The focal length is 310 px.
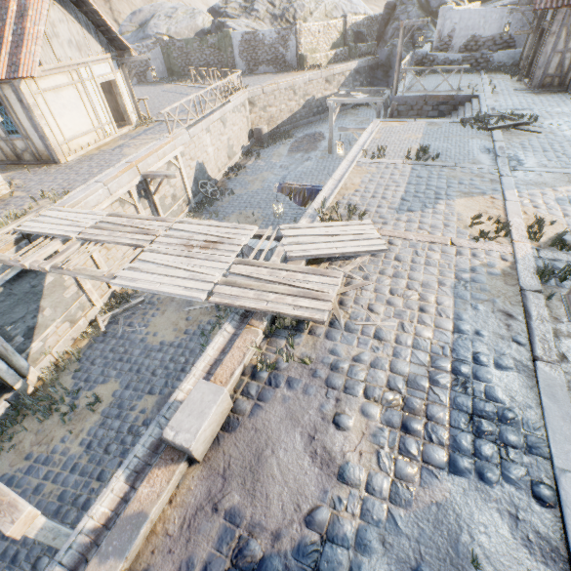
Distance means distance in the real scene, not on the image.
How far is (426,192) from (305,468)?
712 cm

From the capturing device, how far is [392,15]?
28.3 meters

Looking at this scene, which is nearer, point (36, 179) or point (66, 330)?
point (66, 330)

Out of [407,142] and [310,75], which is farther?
[310,75]

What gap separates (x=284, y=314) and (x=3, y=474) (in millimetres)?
7432

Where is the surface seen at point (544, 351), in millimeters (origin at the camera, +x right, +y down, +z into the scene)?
(3427, 877, 4201)

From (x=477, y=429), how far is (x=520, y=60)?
75.7 ft

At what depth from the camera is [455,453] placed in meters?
3.42

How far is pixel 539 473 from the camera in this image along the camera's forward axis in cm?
323

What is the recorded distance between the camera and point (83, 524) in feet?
10.3

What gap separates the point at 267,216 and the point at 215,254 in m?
8.77

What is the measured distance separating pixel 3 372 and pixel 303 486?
8271 mm

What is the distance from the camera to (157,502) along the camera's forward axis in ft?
10.4

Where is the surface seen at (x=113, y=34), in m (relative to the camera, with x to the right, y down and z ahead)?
(-7.56, -11.04, 13.51)

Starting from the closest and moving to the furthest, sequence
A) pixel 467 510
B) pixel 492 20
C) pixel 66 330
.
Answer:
1. pixel 467 510
2. pixel 66 330
3. pixel 492 20

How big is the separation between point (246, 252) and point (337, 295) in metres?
4.68

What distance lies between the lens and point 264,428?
3794 millimetres

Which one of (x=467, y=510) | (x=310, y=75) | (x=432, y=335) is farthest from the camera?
(x=310, y=75)

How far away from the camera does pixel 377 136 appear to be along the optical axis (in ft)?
38.5

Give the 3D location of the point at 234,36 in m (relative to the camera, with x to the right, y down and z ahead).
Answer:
(-4.32, -21.16, 26.23)

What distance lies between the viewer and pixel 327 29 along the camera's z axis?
27020mm

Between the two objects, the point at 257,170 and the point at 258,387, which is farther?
the point at 257,170

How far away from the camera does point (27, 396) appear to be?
8.02 meters
